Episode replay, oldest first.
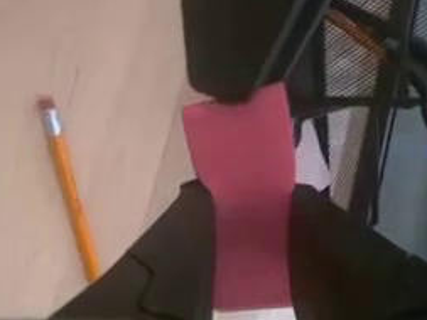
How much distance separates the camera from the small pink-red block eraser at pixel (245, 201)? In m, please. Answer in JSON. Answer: {"answer_m": 0.104}
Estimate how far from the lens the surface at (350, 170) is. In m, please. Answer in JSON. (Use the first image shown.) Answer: {"answer_m": 0.493}
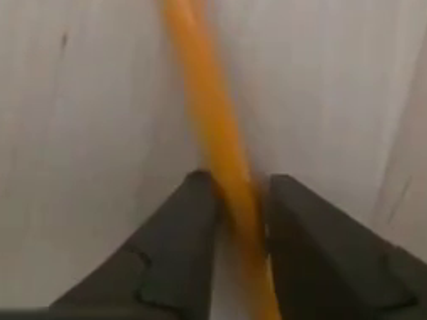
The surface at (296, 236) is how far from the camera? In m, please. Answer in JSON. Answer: {"answer_m": 0.083}
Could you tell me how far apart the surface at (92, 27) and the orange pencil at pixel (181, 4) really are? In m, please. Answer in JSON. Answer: {"answer_m": 0.017}
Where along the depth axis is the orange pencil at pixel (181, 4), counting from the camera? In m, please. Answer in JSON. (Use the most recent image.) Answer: {"answer_m": 0.095}
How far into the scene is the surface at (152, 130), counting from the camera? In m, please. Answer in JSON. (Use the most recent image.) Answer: {"answer_m": 0.099}
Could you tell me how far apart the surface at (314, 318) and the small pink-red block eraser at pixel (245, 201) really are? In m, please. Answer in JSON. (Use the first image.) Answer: {"answer_m": 0.026}
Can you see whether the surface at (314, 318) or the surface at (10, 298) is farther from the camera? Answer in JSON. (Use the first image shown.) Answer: {"answer": "surface at (10, 298)"}
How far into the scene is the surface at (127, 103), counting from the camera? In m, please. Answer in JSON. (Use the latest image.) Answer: {"answer_m": 0.098}
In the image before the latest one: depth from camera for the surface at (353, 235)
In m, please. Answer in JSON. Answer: {"answer_m": 0.081}
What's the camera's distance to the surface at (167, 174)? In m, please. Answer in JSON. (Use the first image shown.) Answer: {"answer_m": 0.349}
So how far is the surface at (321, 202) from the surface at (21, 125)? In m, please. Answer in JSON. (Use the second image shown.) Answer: {"answer_m": 0.054}
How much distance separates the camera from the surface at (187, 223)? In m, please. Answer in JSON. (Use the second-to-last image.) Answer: {"answer_m": 0.085}
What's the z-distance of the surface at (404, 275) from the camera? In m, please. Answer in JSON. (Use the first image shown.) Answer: {"answer_m": 0.069}
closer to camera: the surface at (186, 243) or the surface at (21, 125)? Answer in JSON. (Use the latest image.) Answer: {"answer": "surface at (186, 243)"}
